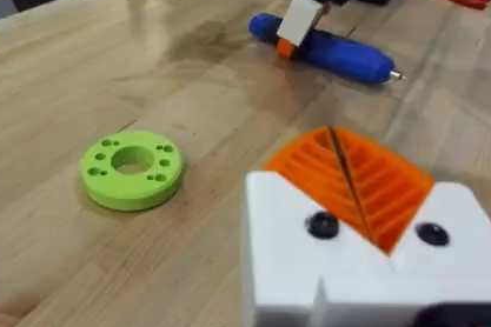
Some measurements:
Hey, how wide's the green disc @ (132, 161)?
8.7 cm
Work out whether the green disc @ (132, 161) or the screwdriver @ (352, 59) is the more distant one.
the screwdriver
